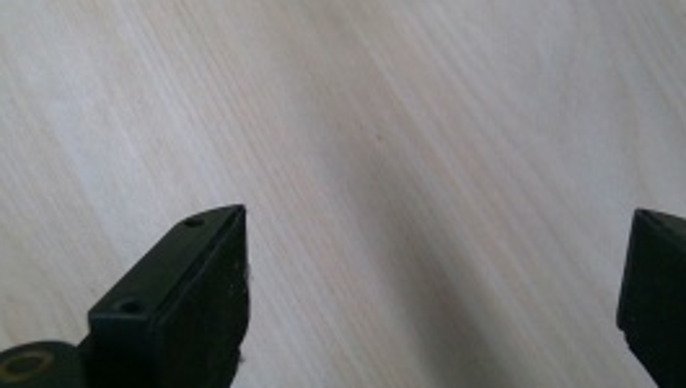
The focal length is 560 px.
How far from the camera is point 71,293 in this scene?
0.556 ft

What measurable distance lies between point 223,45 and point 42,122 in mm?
58

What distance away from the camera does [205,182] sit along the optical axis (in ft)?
0.548

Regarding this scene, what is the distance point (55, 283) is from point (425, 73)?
12.4 cm

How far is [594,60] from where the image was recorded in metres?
0.158

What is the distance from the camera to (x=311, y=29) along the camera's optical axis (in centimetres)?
16.6

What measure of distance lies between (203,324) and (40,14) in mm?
138

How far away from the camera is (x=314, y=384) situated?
0.162m

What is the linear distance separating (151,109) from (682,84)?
0.505 ft

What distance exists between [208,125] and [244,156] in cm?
1.4

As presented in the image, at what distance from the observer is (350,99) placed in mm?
164

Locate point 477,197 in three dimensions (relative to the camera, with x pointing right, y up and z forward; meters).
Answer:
(0.039, -0.001, 0.160)

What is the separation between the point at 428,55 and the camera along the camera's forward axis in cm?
16.2

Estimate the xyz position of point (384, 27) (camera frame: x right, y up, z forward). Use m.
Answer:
(0.012, 0.049, 0.163)

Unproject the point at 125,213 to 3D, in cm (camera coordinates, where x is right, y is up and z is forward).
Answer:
(-6.3, -0.6, 16.9)

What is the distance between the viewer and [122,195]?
0.555 ft

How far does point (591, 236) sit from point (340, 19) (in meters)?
0.096

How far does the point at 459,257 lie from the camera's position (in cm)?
16.0
